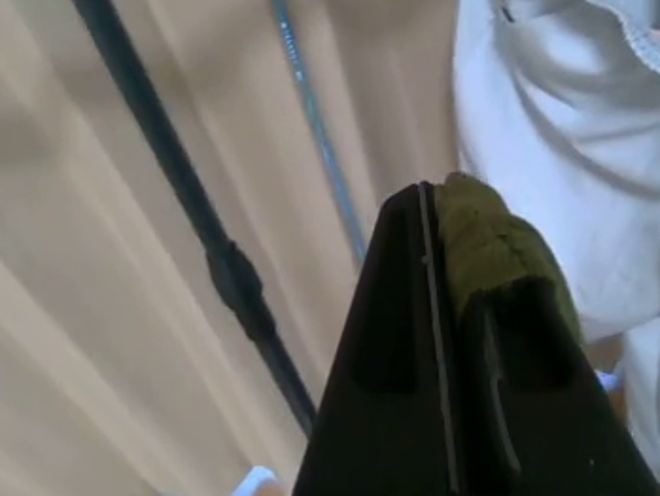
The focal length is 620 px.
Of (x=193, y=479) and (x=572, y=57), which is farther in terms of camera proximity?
(x=193, y=479)

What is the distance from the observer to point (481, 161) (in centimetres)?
61.9

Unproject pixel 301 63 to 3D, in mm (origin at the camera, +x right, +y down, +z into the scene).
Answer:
(-27, -183, 608)

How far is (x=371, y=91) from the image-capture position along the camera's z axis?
678 mm

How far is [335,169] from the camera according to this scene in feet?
2.35

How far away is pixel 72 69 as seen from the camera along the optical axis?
55.1cm

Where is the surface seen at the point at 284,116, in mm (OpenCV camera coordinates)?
(-47, -139, 652)

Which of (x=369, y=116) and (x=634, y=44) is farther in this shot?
(x=369, y=116)

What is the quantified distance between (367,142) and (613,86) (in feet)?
0.98

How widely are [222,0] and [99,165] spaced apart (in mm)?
199

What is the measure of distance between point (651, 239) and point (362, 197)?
341 millimetres

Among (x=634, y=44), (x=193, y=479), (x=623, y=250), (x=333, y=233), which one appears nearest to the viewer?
(x=634, y=44)

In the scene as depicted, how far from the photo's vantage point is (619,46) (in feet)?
1.43

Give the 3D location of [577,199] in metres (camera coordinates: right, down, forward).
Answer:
(0.244, -0.048, 0.584)

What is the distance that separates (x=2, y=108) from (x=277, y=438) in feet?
2.24

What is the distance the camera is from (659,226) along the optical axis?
518 mm

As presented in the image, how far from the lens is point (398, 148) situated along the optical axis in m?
0.76

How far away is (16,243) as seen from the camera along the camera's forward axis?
0.67m

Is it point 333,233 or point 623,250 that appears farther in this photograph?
point 333,233

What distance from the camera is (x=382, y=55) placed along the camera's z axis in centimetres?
67.3

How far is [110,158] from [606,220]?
48.3 cm

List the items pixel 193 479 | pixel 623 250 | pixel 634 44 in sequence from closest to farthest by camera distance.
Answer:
pixel 634 44
pixel 623 250
pixel 193 479

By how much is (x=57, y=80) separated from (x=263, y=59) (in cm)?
18.2
